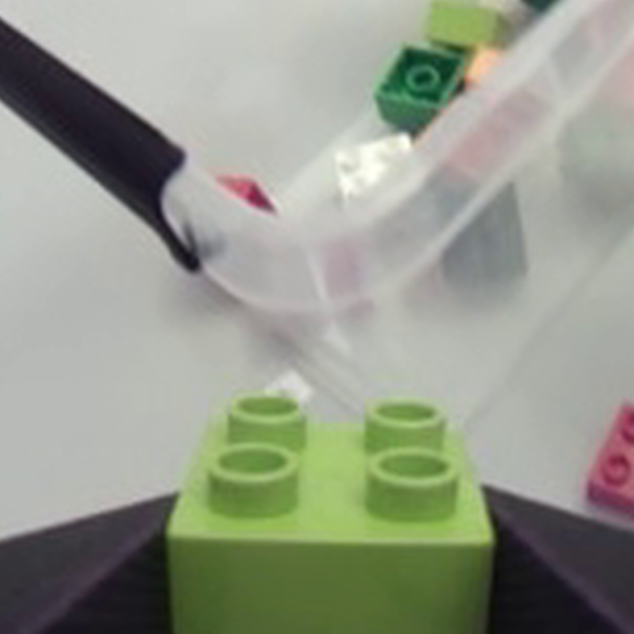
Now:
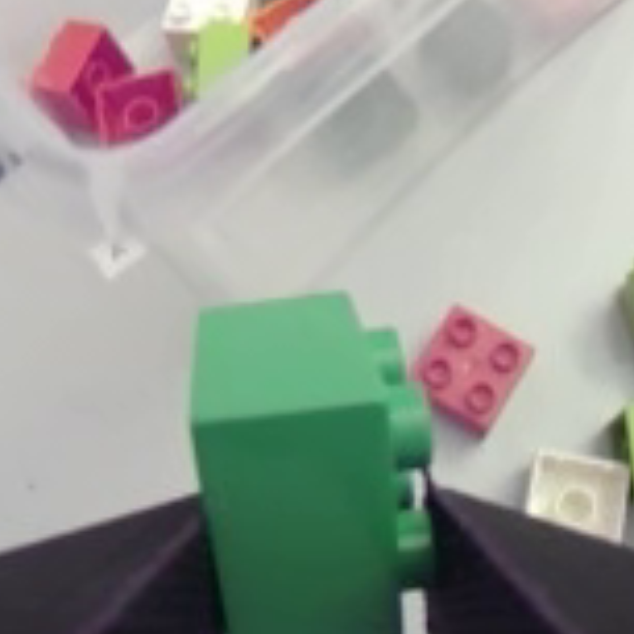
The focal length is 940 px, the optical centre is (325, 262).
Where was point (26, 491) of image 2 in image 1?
hidden
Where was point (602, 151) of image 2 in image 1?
out of view
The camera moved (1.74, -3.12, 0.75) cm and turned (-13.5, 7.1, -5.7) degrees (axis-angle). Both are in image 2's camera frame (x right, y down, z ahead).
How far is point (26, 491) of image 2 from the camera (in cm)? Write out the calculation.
In image 1: hidden, so can't triangulate
Depth by eye ≈ 32.0 cm
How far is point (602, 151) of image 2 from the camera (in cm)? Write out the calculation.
In image 1: out of view, so can't triangulate
Depth by eye ≈ 34.4 cm
